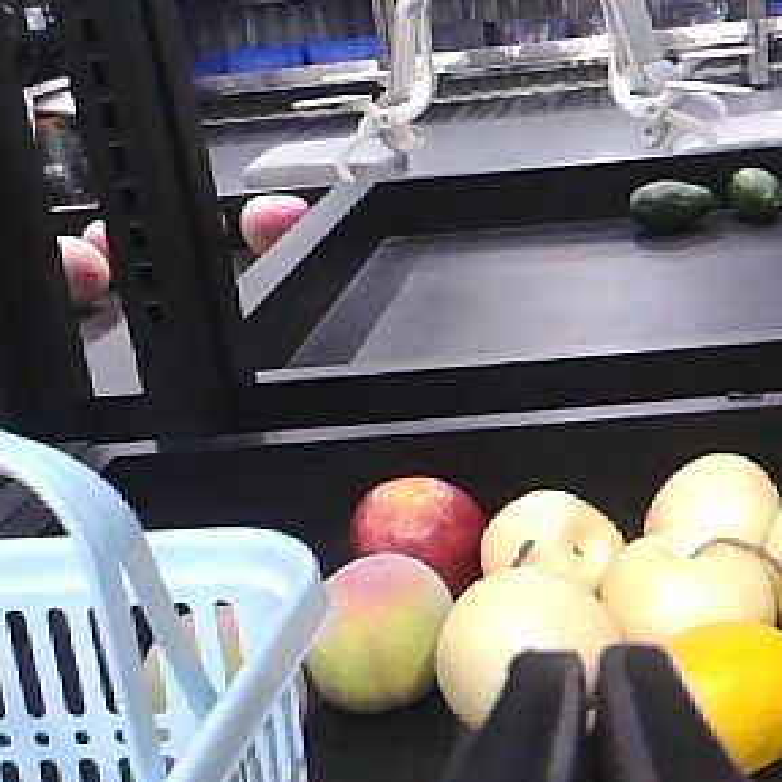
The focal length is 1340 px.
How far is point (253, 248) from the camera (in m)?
1.547
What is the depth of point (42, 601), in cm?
51.0
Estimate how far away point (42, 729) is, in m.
0.528
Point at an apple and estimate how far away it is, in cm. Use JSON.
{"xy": [522, 609], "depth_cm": 59.5}
